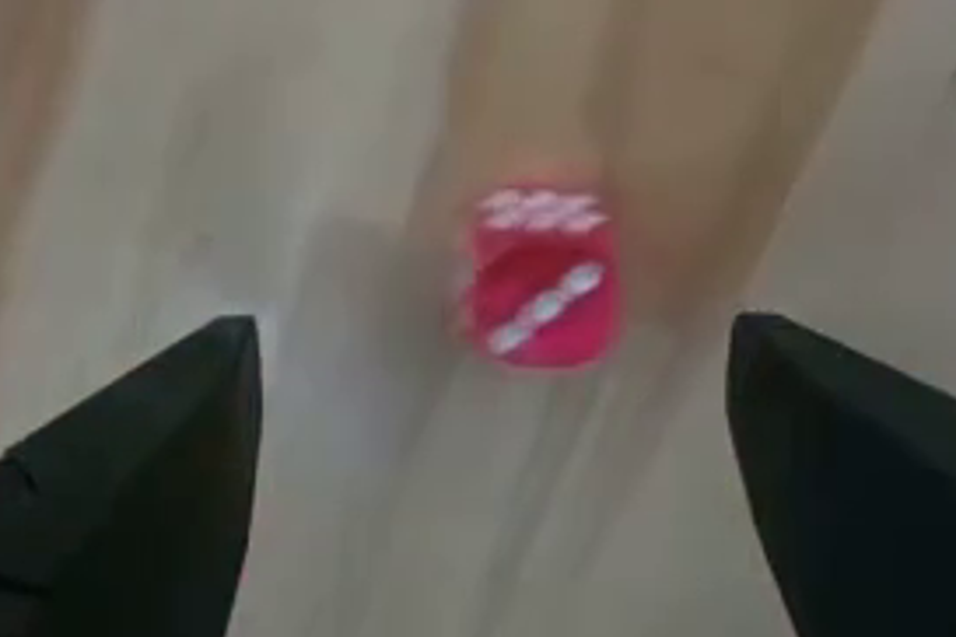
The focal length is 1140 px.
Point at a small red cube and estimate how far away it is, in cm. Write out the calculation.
Pixel: (548, 274)
Edges: (541, 183), (541, 369)
Size in pixels = 369 - 183 = 186 px
True size ≈ 1.9 cm
Distance from the camera = focal length × true size / size in pixels = 1140 × 1.9 / 186 = 11.6 cm
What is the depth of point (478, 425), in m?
0.125
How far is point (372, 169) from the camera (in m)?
0.114
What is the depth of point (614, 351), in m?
0.122
